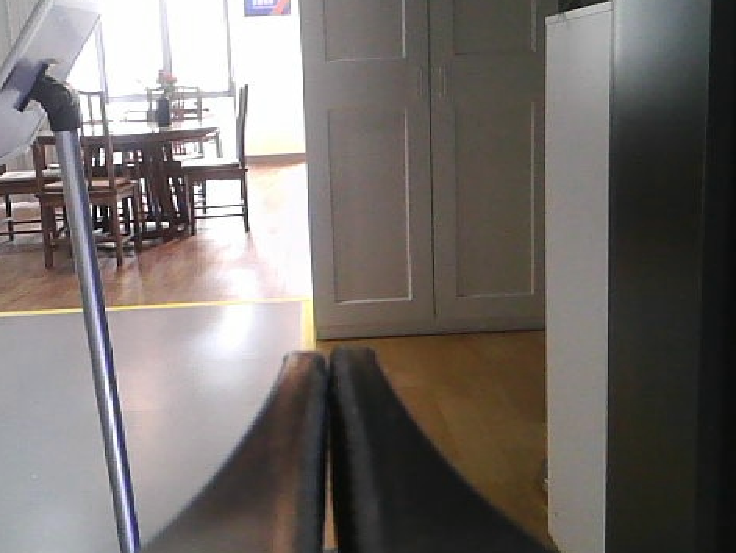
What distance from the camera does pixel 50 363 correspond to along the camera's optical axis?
9.198 ft

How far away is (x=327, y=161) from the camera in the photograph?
255.8 cm

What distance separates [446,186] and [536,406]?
794mm

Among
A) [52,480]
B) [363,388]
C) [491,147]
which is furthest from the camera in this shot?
[491,147]

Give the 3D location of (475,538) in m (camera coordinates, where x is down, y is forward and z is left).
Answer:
(0.023, 0.072, -0.009)

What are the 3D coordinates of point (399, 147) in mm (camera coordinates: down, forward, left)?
(-430, 2562, -104)

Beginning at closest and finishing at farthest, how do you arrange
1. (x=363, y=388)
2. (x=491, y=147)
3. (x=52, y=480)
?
1. (x=363, y=388)
2. (x=52, y=480)
3. (x=491, y=147)

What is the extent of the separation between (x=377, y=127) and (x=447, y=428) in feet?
3.30

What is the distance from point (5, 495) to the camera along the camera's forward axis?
1.94m

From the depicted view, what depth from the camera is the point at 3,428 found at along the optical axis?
91.31 inches

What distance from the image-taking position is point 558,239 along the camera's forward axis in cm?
152.0

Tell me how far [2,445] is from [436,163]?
1574 mm

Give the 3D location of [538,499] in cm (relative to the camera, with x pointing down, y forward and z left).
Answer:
(48.5, 178.9, -37.1)

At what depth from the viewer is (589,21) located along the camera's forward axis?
4.122 feet

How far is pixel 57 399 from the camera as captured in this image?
2.50 metres

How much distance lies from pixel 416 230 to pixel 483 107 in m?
0.47

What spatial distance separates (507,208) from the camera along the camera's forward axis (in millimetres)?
2647

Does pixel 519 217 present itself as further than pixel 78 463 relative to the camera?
Yes

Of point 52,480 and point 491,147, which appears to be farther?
point 491,147

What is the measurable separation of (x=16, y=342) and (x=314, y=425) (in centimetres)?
326.1

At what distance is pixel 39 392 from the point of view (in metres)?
2.55

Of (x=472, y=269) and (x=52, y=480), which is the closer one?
(x=52, y=480)

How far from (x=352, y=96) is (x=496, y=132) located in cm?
49.3
